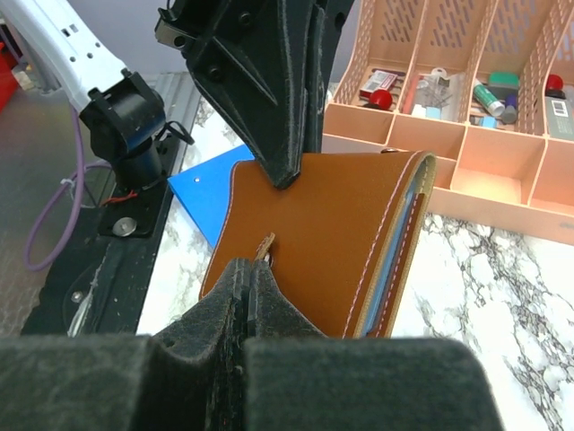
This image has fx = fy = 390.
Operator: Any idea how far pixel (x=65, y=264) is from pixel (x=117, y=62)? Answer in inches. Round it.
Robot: The distance is about 10 in.
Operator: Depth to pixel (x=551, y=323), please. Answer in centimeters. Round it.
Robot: Maybe 39 cm.
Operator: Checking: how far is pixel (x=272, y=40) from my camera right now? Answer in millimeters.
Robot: Around 175 mm.
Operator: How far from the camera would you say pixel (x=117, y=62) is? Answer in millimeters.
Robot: Roughly 425 mm from the viewpoint.
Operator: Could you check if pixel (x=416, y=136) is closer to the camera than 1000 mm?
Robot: Yes.
